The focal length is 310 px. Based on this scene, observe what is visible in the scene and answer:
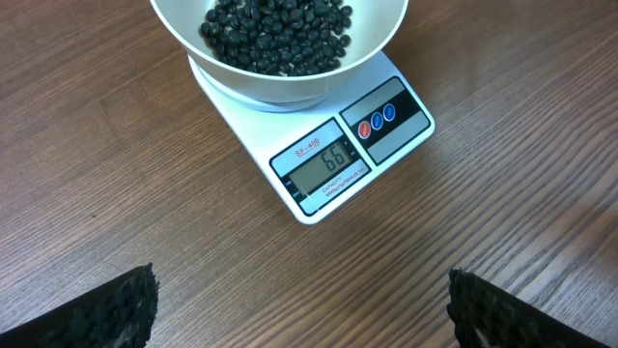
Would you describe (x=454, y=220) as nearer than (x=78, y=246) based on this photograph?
No

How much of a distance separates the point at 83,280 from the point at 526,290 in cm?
36.0

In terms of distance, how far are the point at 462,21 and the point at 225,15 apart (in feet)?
0.811

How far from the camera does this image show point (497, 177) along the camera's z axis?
29.2 centimetres

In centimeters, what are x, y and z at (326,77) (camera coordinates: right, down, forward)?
(1.0, -5.7, 18.2)

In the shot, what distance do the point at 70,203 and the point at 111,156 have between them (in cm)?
4.7

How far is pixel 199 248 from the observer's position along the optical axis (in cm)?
24.7

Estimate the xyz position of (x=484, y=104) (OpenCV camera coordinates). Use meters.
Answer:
(0.173, -0.070, 0.310)

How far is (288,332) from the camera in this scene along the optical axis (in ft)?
0.788

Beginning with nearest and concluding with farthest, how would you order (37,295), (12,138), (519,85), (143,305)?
(143,305)
(37,295)
(12,138)
(519,85)

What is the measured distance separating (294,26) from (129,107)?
15.6 centimetres

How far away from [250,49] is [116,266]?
19.5 centimetres

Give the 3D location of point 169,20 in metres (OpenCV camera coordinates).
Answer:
(-0.084, -0.092, 0.185)

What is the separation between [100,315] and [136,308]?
0.015 meters

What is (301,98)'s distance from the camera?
21.4 cm

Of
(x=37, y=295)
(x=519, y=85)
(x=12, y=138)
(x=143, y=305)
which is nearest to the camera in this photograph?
(x=143, y=305)

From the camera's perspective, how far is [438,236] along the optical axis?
0.893 ft

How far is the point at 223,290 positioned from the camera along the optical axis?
242 millimetres

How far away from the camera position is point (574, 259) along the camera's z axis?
281 millimetres

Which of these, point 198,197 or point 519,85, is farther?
point 519,85

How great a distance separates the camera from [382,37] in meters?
0.205

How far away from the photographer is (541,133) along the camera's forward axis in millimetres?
309

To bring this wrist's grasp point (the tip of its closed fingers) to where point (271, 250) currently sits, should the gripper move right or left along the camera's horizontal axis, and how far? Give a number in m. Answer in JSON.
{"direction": "left", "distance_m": 0.030}

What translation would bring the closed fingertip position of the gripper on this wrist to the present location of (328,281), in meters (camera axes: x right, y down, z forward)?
(0.016, 0.052, 0.157)

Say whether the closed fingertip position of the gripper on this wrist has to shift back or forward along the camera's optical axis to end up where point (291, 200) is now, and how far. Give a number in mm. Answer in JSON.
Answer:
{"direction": "forward", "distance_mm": 151}

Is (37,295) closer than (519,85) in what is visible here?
Yes

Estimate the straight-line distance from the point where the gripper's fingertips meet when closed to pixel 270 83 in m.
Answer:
0.123
